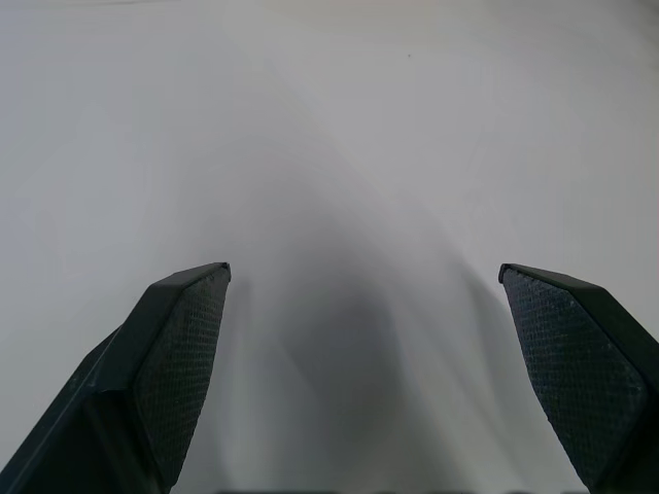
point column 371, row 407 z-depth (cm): 10.8
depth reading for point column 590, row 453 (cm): 6.6
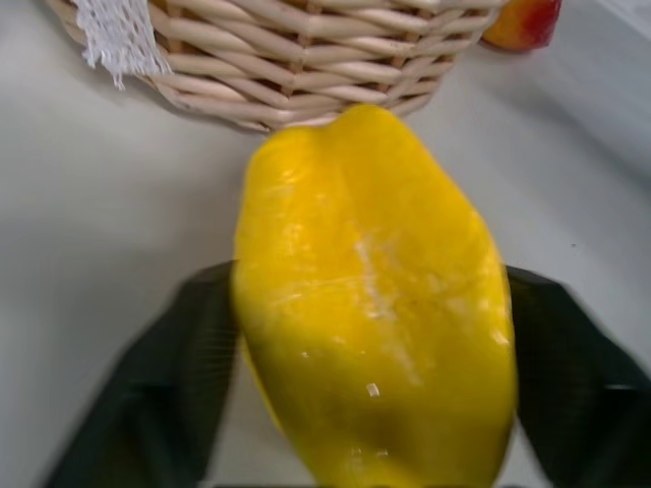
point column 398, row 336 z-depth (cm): 7.0
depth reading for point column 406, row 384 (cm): 6.8
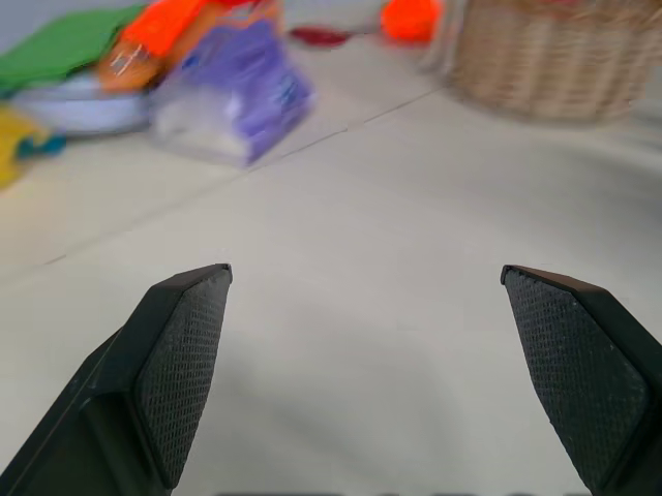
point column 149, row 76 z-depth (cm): 33.0
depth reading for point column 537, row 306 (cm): 8.7
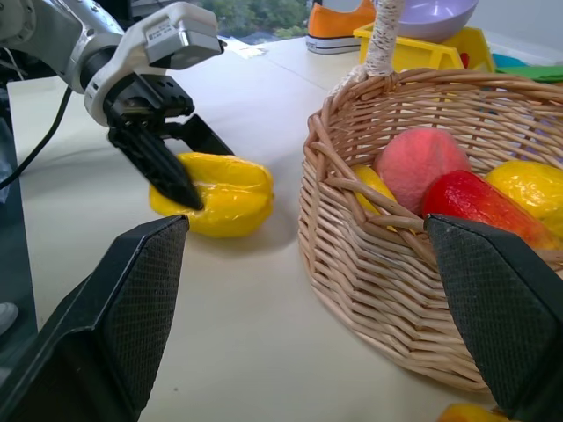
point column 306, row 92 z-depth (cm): 52.4
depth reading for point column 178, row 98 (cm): 26.4
